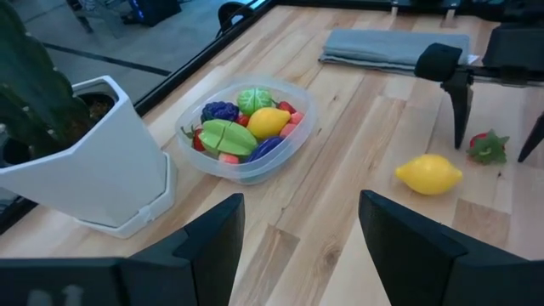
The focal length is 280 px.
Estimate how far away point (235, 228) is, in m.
0.090
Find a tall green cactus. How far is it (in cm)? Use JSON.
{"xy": [46, 120], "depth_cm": 24.0}
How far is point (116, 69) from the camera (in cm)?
253.4
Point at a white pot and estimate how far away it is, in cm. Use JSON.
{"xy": [104, 181], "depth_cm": 26.7}
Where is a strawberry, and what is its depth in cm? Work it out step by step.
Location: (486, 151)
Opposite edges: (485, 164), (489, 131)
Size in pixels = √((489 − 485)² + (164 − 131)²) = 33 px
Physical size ≈ 3.8 cm
Depth = focal length × physical size / size in pixels = 280 × 3.8 / 33 = 32.2 cm
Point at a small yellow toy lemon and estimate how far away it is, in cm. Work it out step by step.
Location: (429, 174)
Opposite edges: (412, 160), (447, 190)
Size in pixels = √((447 − 412)² + (190 − 160)²) = 46 px
Physical size ≈ 4.5 cm
Depth = focal length × physical size / size in pixels = 280 × 4.5 / 46 = 27.4 cm
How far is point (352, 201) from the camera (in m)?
0.313
